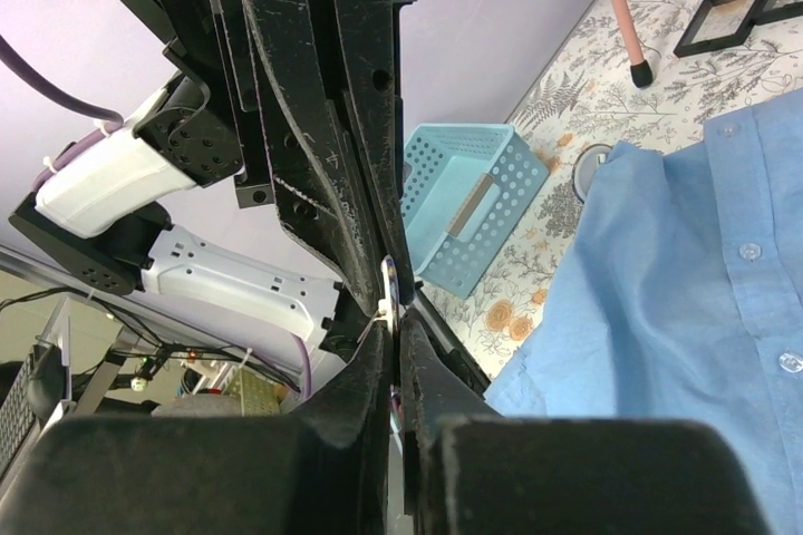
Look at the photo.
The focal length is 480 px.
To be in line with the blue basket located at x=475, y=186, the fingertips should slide eighty-six millimetres right.
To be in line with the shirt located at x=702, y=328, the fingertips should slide one hundred eighty-six millimetres right.
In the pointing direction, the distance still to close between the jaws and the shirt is eighty millimetres.
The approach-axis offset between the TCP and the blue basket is three hundred forty-four millimetres.
